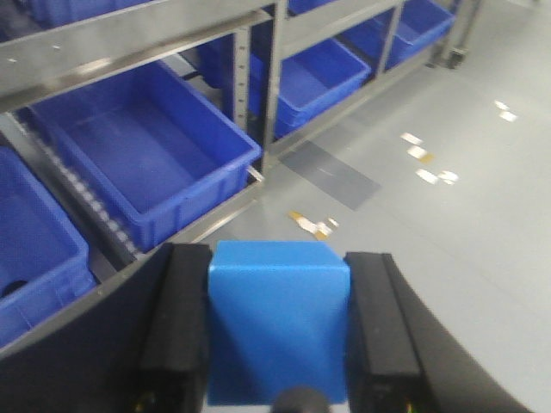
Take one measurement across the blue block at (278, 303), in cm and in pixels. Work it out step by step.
Real size ≈ 4.0 cm
Edge pixels: (278, 242), (278, 392)
Size in pixels = 392 - 242 = 150 px
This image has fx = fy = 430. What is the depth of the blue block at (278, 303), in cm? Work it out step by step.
Distance from the camera = focal length * real size / size in pixels = 430 * 4.0 / 150 = 11.5 cm
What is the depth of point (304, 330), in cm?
10.8
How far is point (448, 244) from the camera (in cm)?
138.4
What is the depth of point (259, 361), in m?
0.11
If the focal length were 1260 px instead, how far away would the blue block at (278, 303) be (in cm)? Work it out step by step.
Distance from the camera = focal length * real size / size in pixels = 1260 * 4.0 / 150 = 33.6 cm
